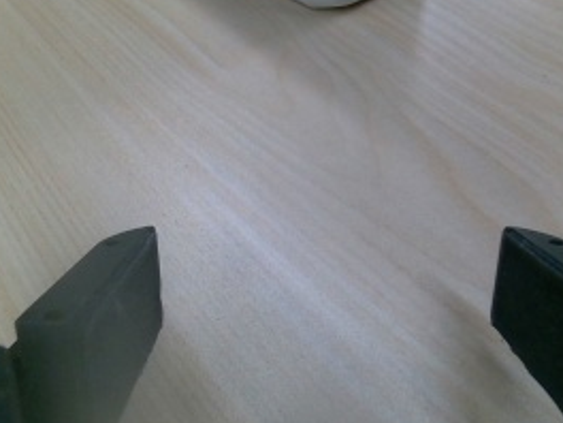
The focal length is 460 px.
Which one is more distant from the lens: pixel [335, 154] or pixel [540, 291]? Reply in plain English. Pixel [335, 154] is the more distant one.
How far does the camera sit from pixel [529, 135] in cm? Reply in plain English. Roughly 14.4 centimetres.
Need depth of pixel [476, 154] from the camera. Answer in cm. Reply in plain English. Somewhere near 14.1 centimetres.
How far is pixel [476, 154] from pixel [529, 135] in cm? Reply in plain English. Estimated: 1.9 centimetres.
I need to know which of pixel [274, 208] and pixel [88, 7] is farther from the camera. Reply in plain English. Farther: pixel [88, 7]
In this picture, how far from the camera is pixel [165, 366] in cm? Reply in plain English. Around 11.4 centimetres.
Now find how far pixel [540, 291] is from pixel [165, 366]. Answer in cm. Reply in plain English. Estimated: 8.6 centimetres.
